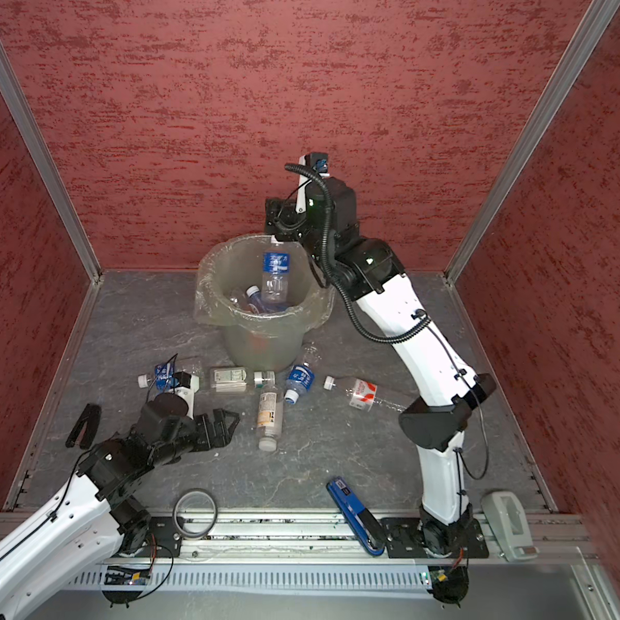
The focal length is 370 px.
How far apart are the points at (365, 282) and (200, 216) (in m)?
0.715
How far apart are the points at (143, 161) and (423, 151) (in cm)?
71.3
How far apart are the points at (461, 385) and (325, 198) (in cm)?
30.4
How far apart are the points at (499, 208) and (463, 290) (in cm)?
28.3
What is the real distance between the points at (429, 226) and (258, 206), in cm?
52.0
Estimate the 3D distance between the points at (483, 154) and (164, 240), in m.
0.919
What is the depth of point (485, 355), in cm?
110.2
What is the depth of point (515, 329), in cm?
98.5
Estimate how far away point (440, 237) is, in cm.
116.6
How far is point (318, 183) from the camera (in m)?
0.467
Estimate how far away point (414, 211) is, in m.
1.081
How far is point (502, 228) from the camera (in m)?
1.029
